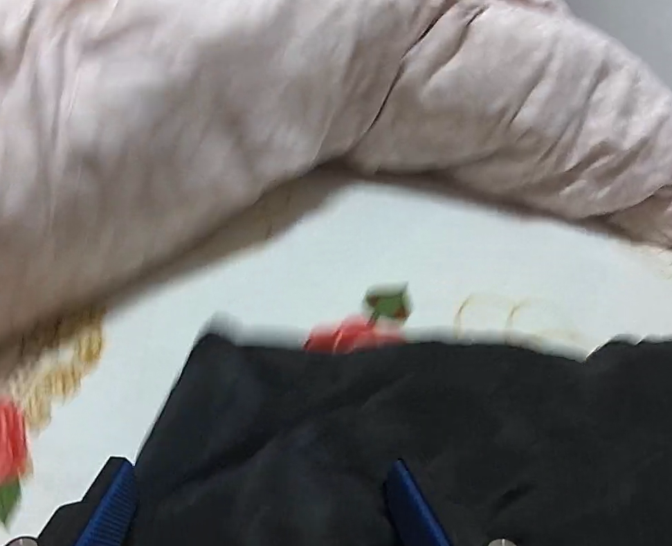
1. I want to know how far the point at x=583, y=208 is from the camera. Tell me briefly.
It's roughly 45.8 centimeters from the lens.
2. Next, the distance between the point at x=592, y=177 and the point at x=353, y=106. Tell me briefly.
Roughly 29.8 centimeters in a straight line.
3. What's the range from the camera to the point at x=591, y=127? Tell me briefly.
Estimated at 41.0 centimeters.
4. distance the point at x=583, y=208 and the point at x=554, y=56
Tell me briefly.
Roughly 18.3 centimeters.
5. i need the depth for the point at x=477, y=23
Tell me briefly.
Roughly 36.8 centimeters from the viewpoint.
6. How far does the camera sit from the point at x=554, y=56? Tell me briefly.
The camera is 37.4 centimeters from the point at x=554, y=56.
